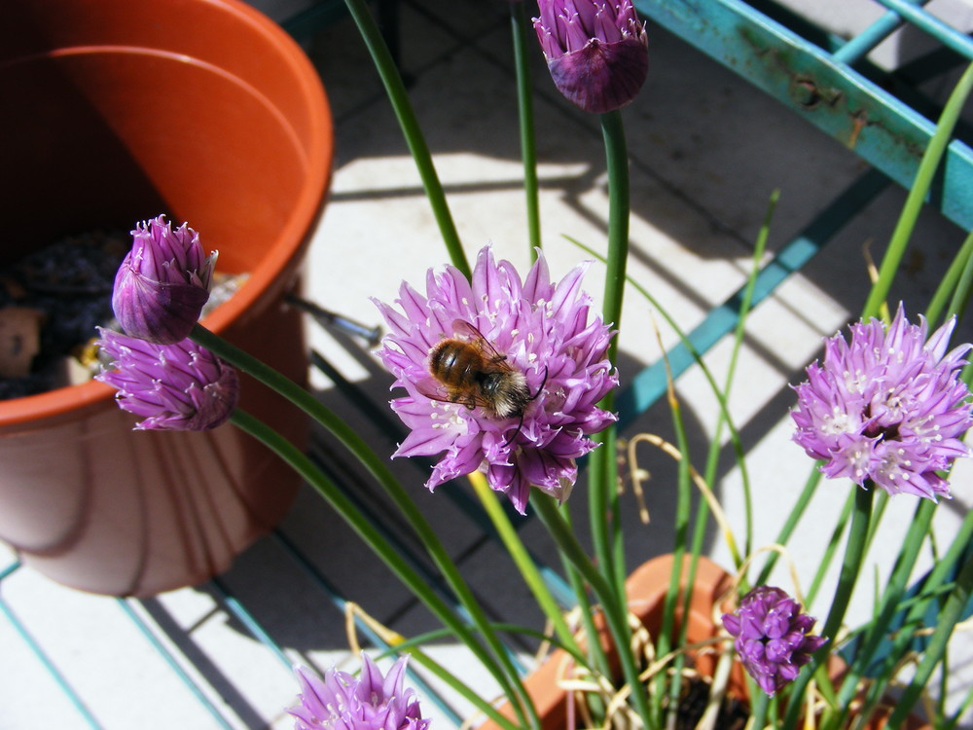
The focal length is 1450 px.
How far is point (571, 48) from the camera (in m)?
0.185
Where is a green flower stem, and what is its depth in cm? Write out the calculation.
Pixel: (612, 316)
Endpoints: (616, 110), (616, 601)
Span in the image = 601 - 110 = 491 px
Real span ≈ 6.9 cm
Distance = focal length * real span / span in the image = 1450 * 6.9 / 491 = 20.4 cm
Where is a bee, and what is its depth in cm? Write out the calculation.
Pixel: (479, 376)
Endpoints: (435, 346), (525, 408)
Span in the image = sqrt((525 - 435)^2 + (408 - 346)^2) = 109 px
Real span ≈ 1.5 cm
Distance = focal length * real span / span in the image = 1450 * 1.5 / 109 = 20.0 cm
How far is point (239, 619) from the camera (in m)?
0.400
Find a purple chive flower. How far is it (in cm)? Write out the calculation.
Pixel: (513, 347)
Endpoints: (443, 270), (567, 495)
Span in the image = sqrt((567 - 443)^2 + (495 - 270)^2) = 257 px
Real span ≈ 3.4 cm
Distance = focal length * real span / span in the image = 1450 * 3.4 / 257 = 19.2 cm
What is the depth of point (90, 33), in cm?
34.9
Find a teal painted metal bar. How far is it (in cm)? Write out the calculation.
Pixel: (762, 289)
Endpoints: (618, 421), (881, 174)
Span in the image = sqrt((881 - 618)^2 + (421 - 174)^2) = 361 px
Real span ≈ 10.1 cm
Distance = focal length * real span / span in the image = 1450 * 10.1 / 361 = 40.6 cm
